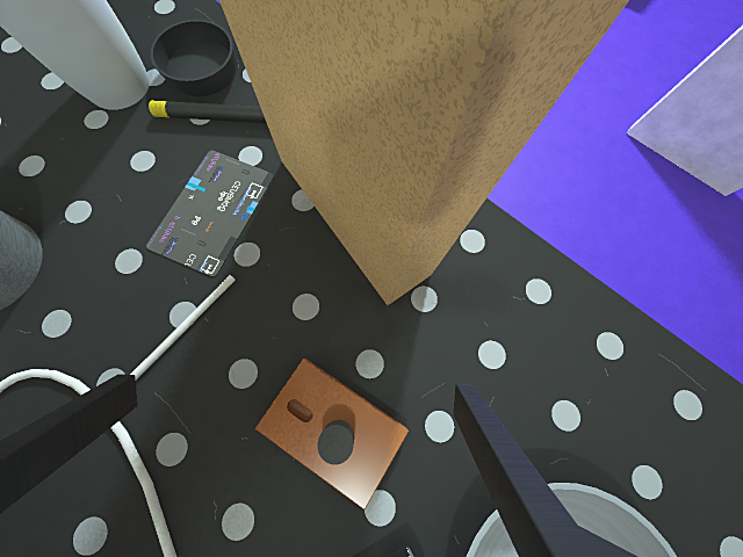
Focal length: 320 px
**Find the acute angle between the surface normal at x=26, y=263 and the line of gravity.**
85°

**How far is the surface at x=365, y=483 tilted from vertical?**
90°

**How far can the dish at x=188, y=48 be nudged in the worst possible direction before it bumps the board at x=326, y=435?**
21.7 cm

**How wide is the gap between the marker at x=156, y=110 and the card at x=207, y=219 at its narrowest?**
2.5 cm

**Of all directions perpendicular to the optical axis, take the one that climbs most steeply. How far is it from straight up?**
74°

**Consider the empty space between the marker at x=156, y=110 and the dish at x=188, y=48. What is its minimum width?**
1.1 cm

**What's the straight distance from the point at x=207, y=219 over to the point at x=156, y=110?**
9.7 cm

